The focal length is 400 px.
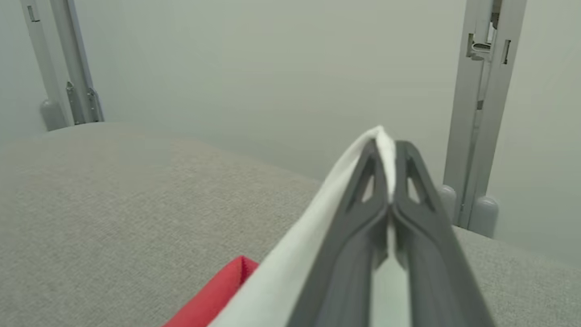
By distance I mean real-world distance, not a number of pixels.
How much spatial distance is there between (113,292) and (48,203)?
175 mm

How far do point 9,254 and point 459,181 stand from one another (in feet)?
1.821

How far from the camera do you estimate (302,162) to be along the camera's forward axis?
2.591 feet

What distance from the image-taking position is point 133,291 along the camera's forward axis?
13.55 inches

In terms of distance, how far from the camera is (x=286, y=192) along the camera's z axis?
1.514 ft

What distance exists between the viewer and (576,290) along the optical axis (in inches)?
11.87

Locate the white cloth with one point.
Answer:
(265,321)

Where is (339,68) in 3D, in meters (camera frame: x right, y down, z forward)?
(0.081, -0.159, 0.651)

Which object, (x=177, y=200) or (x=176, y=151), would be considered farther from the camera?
(x=176, y=151)

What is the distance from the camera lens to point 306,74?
69.6 cm

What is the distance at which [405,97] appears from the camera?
0.605 m

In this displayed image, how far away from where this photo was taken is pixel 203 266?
1.186ft

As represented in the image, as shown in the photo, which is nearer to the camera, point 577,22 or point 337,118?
point 577,22

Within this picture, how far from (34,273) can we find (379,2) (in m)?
0.502

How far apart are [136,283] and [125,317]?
3.3 cm

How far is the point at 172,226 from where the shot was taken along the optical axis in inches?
16.33

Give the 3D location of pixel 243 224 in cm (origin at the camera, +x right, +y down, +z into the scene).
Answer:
(-4.3, 5.8, 41.2)

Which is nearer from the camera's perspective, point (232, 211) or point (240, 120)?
point (232, 211)
